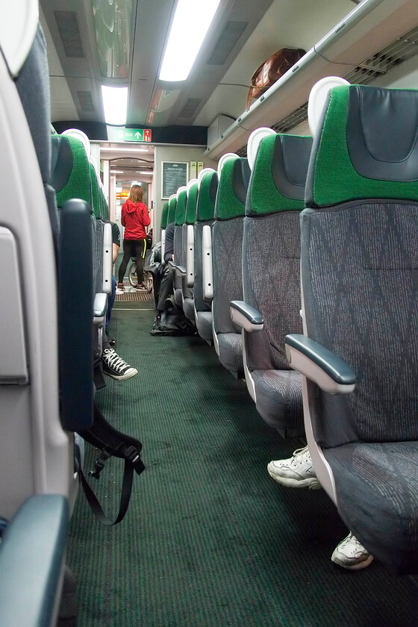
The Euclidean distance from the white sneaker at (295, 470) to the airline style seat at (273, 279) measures 0.58 m.
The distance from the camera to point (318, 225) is 1.76 m.
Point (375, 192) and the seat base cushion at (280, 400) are 0.58 m apart.
